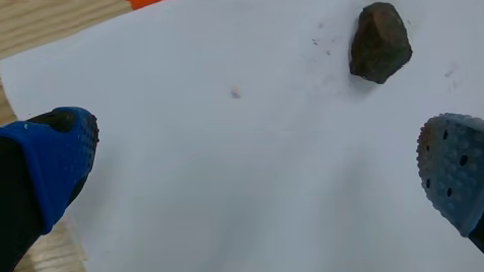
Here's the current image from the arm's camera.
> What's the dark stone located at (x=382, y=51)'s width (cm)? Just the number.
2.1
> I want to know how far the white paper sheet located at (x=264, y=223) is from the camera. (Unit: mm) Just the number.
179
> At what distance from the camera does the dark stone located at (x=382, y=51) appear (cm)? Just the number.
14.4
